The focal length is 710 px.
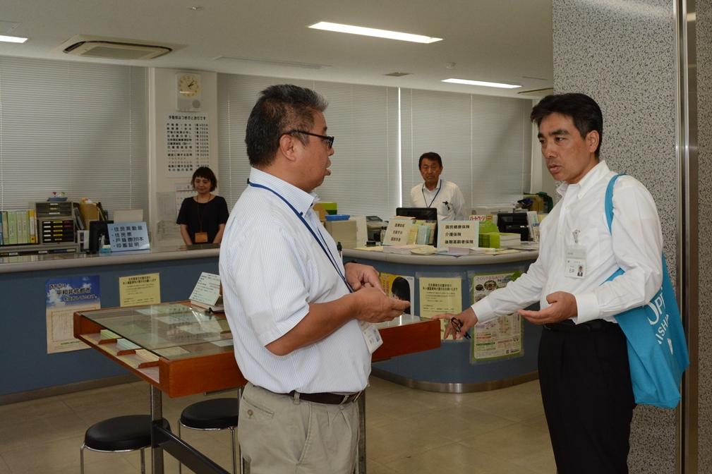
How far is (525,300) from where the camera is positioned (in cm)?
236

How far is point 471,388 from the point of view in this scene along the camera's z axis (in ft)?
15.7

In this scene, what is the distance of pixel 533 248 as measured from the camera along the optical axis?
17.1ft

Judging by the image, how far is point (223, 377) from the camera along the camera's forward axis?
6.56 feet

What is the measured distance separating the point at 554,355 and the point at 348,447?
0.68m

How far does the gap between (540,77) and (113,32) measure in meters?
5.43

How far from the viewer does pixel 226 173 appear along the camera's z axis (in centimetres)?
873

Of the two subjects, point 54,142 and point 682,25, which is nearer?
point 682,25

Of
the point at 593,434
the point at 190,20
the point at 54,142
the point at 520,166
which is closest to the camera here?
the point at 593,434

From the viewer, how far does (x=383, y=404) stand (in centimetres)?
455

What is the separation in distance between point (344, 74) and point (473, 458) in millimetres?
6042

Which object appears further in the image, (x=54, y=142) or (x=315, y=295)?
(x=54, y=142)

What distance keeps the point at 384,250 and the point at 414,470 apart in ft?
6.23

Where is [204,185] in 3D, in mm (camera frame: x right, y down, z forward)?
(-1321, -447, 6215)

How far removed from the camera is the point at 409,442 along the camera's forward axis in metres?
3.88

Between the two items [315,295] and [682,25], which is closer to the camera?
[315,295]

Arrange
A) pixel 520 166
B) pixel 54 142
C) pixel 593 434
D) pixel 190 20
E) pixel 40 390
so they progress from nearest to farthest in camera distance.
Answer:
pixel 593 434 → pixel 40 390 → pixel 190 20 → pixel 54 142 → pixel 520 166

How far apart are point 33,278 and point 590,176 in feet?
12.1

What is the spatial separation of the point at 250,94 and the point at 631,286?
752 cm

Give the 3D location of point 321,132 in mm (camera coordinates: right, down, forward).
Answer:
(-87, -263, 1783)

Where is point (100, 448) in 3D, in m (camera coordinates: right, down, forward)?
(-0.94, 0.78, 2.61)

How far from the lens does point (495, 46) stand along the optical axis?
7.05 m

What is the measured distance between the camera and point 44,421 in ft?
14.0
